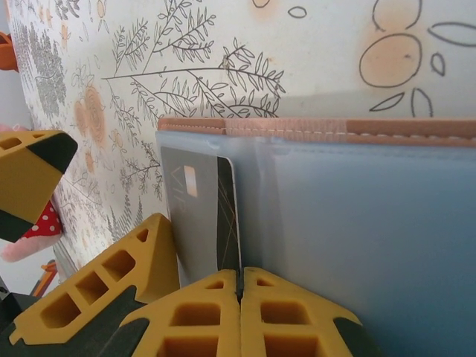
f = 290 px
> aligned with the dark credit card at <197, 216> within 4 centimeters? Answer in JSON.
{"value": true}
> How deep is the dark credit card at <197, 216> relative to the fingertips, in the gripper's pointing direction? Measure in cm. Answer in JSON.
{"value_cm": 2.4}
